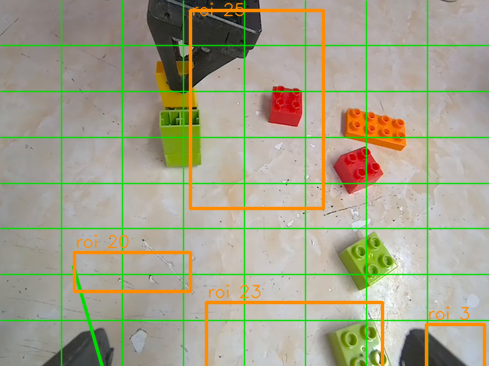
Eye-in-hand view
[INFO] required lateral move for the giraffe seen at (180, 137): left
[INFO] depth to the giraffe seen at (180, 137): 260 millimetres
